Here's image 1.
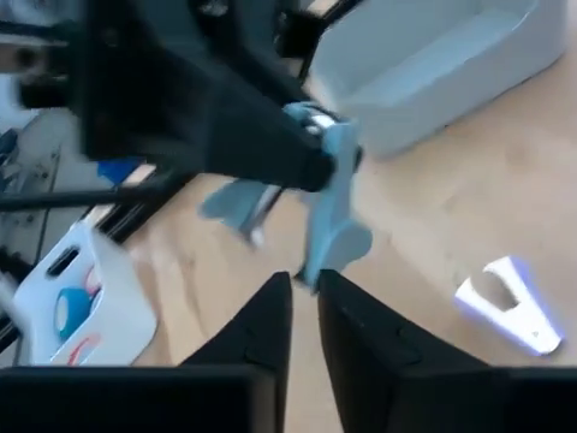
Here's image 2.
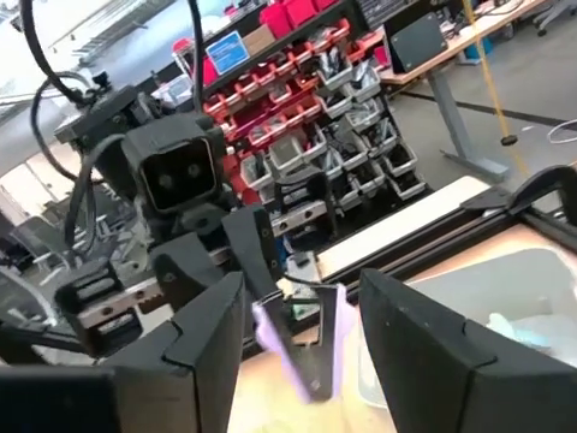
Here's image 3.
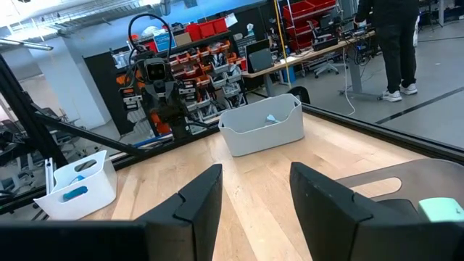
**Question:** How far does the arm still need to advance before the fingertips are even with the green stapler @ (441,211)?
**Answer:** 6.7 cm or so.

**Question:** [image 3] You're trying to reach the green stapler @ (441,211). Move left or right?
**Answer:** right

